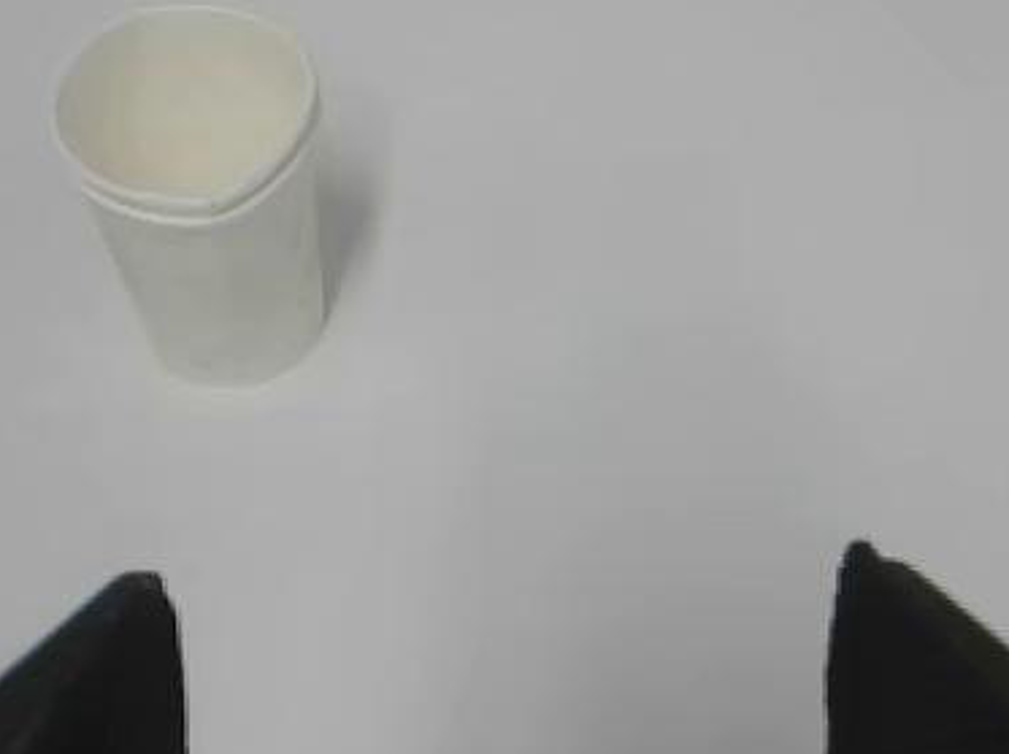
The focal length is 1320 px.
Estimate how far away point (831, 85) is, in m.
0.480
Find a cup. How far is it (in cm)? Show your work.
Pixel: (185, 109)
Edge pixels: (184, 8), (193, 378)
Span in the image = sqrt((193 - 184)^2 + (378 - 8)^2) = 370 px
Actual span ≈ 10.3 cm
Distance = focal length * actual span / span in the image = 1320 * 10.3 / 370 = 36.7 cm
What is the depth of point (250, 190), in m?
0.325
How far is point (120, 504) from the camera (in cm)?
36.8
